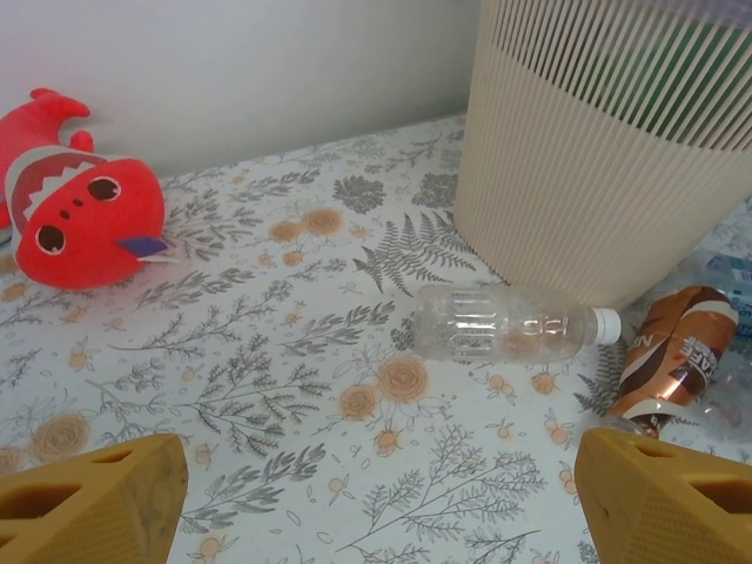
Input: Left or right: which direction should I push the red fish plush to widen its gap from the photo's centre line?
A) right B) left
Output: B)
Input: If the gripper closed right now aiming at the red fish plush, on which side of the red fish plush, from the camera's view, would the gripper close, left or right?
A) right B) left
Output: A)
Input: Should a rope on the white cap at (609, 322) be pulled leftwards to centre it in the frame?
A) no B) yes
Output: B)
